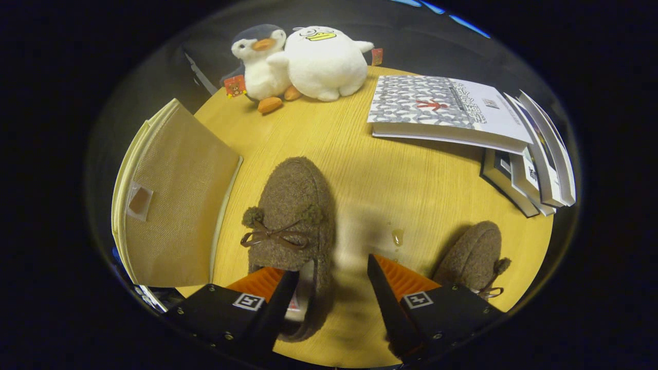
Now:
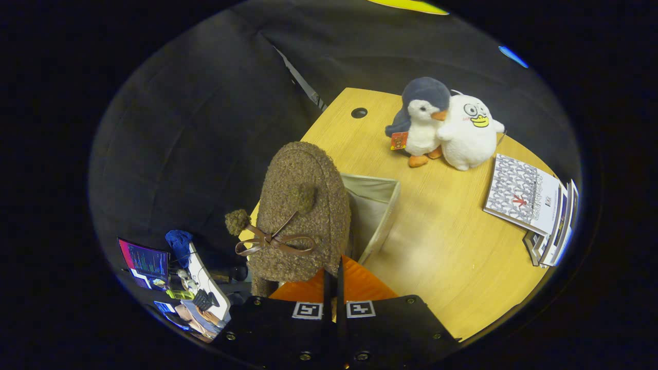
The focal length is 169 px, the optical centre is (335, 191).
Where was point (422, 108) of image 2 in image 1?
[241, 45]
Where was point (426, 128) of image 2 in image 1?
[258, 64]
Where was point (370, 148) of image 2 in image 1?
[230, 115]
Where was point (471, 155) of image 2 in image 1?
[319, 68]
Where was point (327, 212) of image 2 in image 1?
moved
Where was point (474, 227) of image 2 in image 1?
[365, 161]
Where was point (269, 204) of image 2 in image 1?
moved
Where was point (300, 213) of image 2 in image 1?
moved
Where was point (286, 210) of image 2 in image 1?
moved
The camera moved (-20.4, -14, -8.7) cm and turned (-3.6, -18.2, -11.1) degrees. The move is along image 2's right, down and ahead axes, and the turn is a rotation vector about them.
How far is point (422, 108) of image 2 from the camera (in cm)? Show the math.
Same point in image 1: (241, 45)
Lens distortion: too large to triangulate
Estimated depth: about 22.9 cm
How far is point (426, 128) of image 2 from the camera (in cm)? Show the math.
Same point in image 1: (258, 64)
Lens distortion: too large to triangulate
Estimated depth: about 27.7 cm
